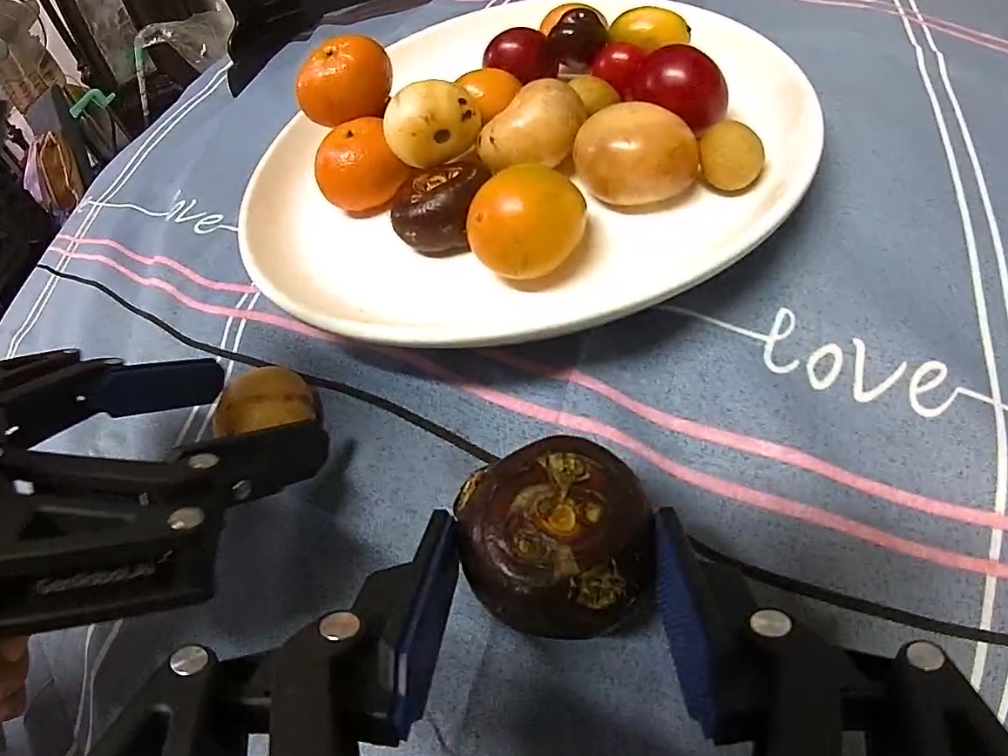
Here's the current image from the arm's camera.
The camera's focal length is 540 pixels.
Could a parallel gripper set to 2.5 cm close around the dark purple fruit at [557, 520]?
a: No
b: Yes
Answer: a
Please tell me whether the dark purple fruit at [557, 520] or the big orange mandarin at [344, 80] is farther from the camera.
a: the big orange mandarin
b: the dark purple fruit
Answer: a
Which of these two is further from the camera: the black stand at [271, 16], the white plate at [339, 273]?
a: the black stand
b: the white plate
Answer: a
